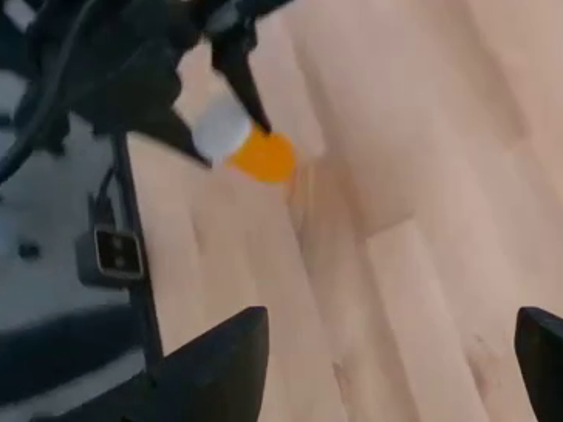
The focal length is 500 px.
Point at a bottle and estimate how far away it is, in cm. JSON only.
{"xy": [235, 144], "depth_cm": 32.4}
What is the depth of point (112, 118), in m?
0.277
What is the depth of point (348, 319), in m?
0.359
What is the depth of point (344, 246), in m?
0.372
